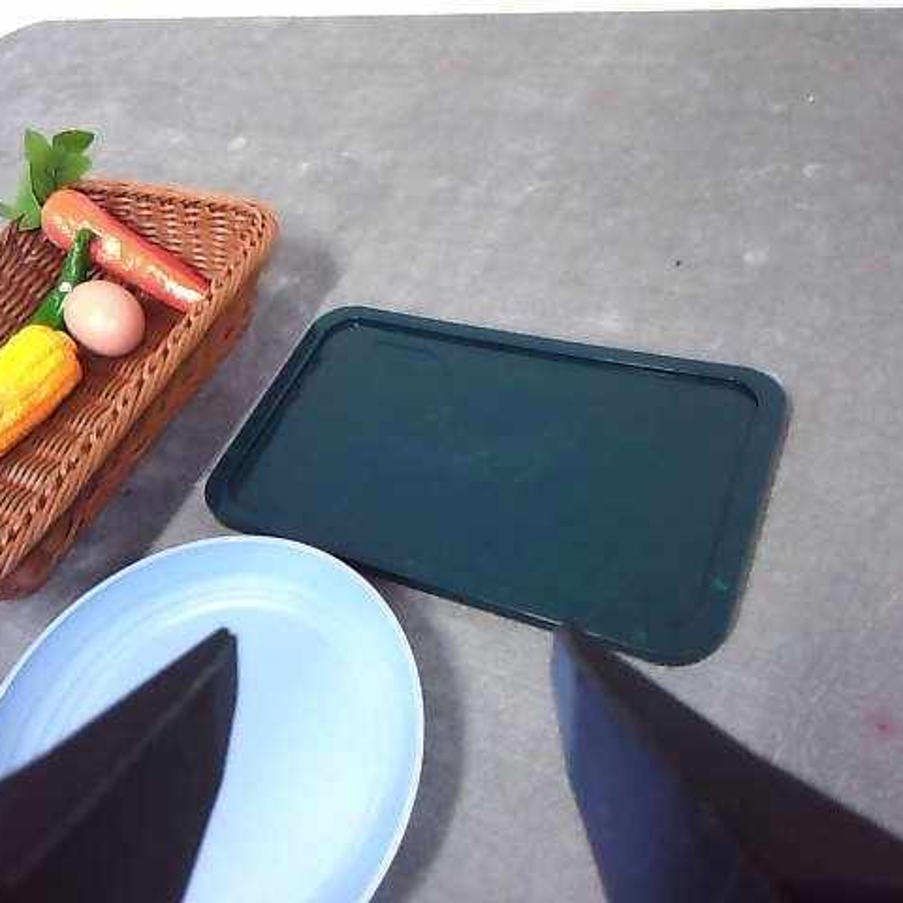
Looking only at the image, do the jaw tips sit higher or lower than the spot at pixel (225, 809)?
Higher.

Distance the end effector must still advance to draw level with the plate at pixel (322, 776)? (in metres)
0.175 metres.

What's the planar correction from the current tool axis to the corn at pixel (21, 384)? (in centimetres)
Left by 21.0 centimetres, down by 6.8 centimetres.

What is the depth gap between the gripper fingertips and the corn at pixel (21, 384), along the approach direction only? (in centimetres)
35.9 centimetres.

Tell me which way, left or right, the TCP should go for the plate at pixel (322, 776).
Left.

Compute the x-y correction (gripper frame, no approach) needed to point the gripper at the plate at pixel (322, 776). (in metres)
Left by 0.030 metres, down by 0.182 metres.

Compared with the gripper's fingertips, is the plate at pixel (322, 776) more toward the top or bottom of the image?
Bottom.

